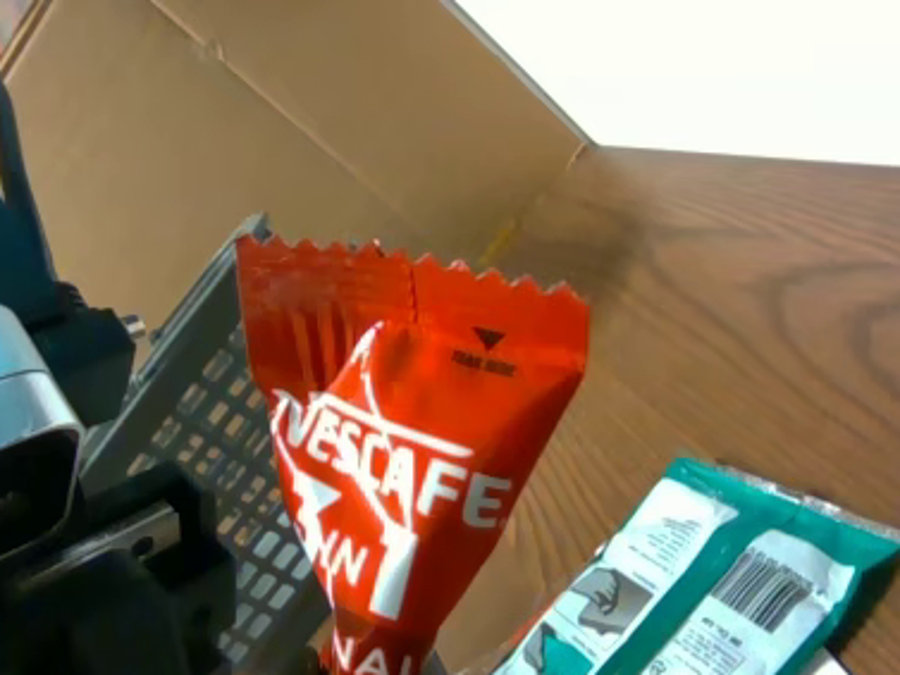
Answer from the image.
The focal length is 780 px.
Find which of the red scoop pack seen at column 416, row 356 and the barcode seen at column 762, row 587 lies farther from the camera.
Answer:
barcode
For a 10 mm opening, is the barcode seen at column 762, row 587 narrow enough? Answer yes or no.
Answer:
No.
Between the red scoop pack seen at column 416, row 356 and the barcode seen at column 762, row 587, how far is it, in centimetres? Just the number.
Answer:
34.3
